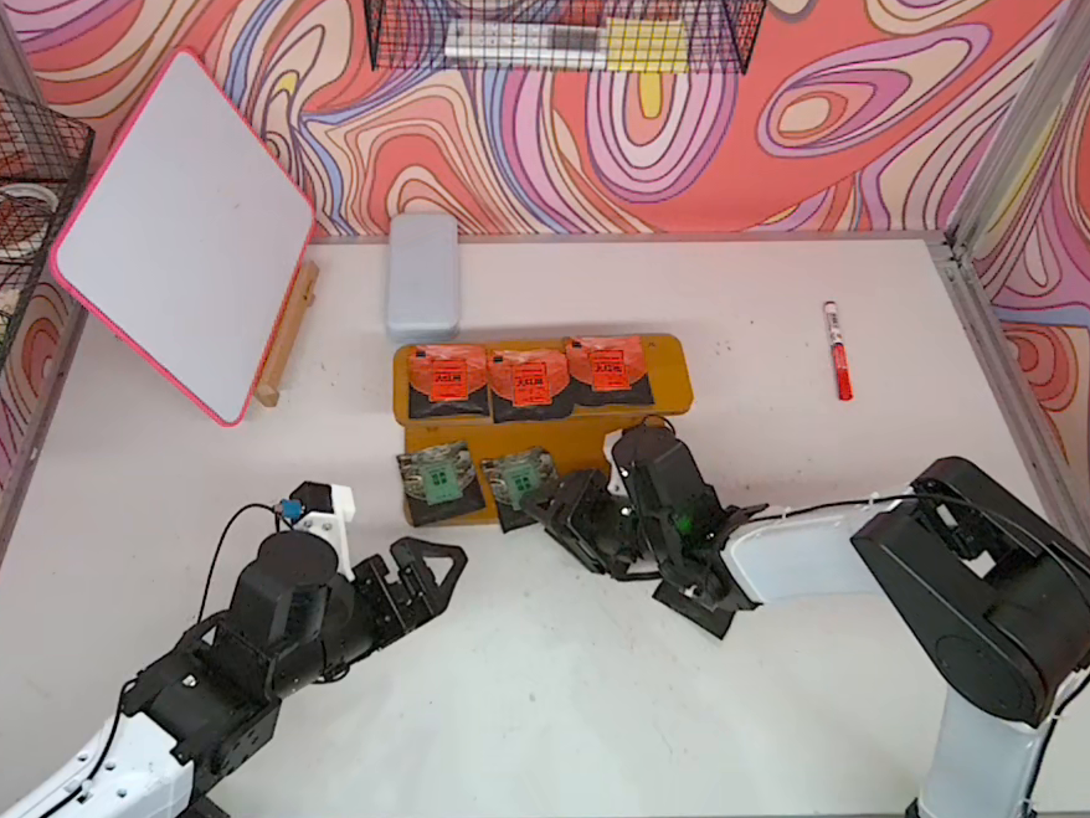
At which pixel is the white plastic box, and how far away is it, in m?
(425, 247), 1.193 m
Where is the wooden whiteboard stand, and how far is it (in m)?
(291, 340), 1.054 m
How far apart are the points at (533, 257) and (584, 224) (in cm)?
9.6
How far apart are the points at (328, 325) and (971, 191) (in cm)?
86.1
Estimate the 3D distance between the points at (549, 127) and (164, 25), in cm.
46.4
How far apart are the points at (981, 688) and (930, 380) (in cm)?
64.9
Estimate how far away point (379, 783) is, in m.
0.81
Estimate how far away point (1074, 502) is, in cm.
102.8
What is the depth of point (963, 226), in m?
1.24
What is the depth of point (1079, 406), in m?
1.04
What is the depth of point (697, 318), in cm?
114.2
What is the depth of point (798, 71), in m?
1.08
